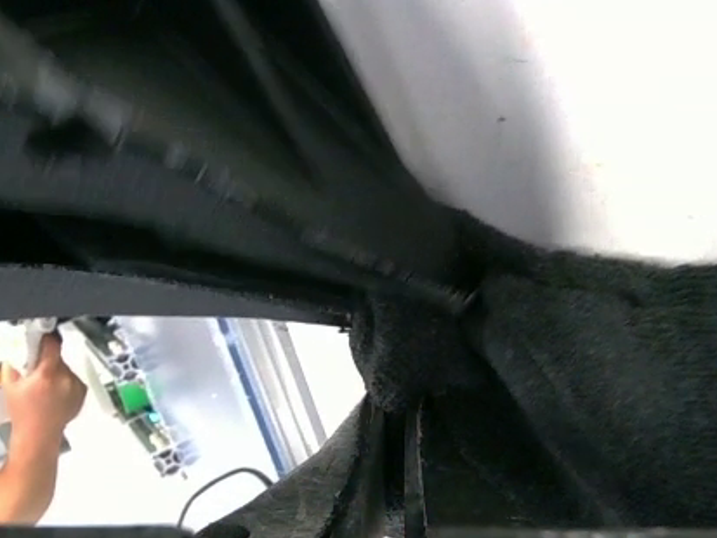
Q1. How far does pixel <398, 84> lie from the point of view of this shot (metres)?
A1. about 0.147 m

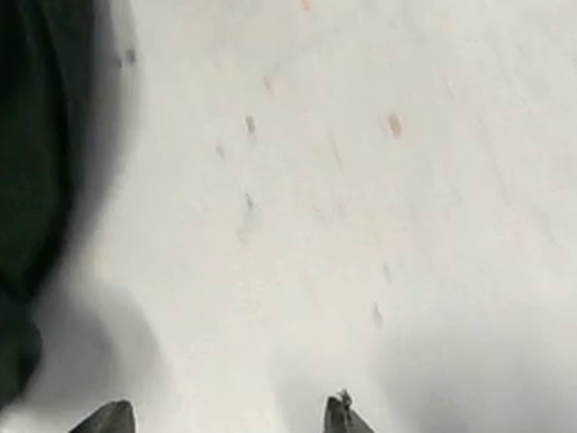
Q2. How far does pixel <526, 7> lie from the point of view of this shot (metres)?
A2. about 0.151 m

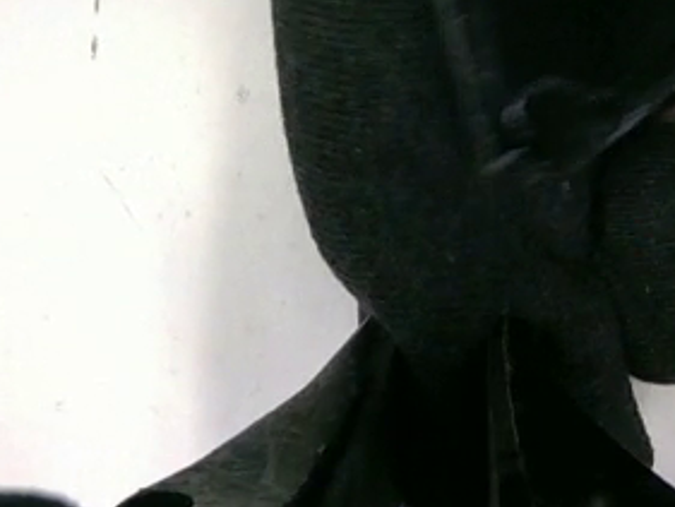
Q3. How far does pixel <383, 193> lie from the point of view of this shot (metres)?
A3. about 0.123 m

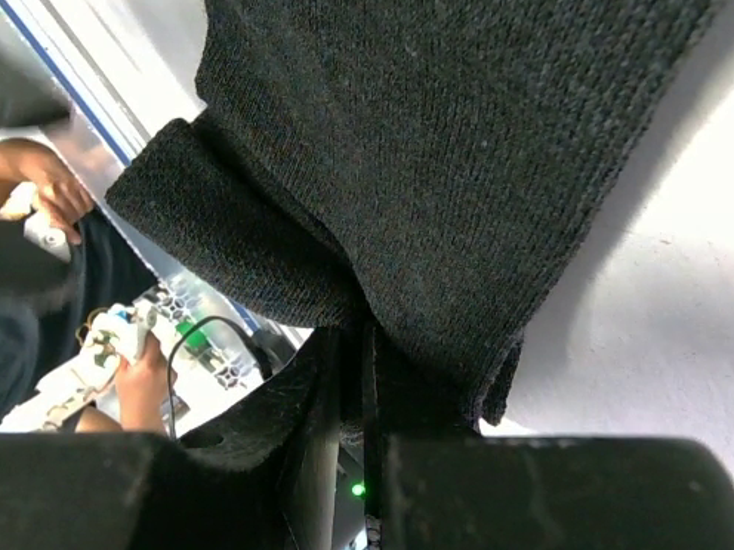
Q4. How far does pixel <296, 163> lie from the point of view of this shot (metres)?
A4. about 0.123 m

